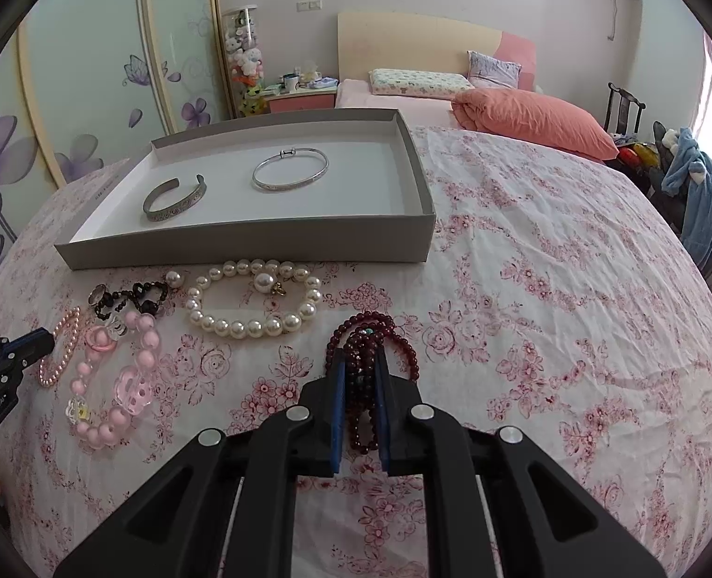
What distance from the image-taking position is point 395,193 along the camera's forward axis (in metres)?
0.21

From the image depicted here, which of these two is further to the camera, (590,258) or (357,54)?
(357,54)

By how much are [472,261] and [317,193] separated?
12.6 centimetres

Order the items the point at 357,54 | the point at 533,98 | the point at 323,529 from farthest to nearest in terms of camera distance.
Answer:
the point at 357,54, the point at 533,98, the point at 323,529

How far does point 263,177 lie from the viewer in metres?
0.24

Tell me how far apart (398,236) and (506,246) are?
0.280 ft

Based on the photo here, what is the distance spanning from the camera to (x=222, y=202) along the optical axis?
0.21 m

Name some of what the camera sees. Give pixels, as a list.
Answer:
- white pearl bracelet [252,304]
- bunched dark red bead strand [401,336]

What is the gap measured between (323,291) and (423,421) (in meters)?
0.10

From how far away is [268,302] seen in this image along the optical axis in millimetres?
153

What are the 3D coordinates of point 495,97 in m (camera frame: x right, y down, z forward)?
(0.549, -0.753, 0.848)

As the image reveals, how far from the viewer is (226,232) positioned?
0.482 ft

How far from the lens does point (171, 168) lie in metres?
0.27

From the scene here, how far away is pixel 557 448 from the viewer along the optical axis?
0.09 meters

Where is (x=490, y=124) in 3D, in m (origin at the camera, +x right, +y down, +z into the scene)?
(0.498, -0.609, 0.852)

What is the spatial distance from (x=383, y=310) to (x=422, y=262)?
0.04m

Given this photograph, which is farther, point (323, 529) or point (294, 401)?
point (294, 401)

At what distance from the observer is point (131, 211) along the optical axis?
0.22 m
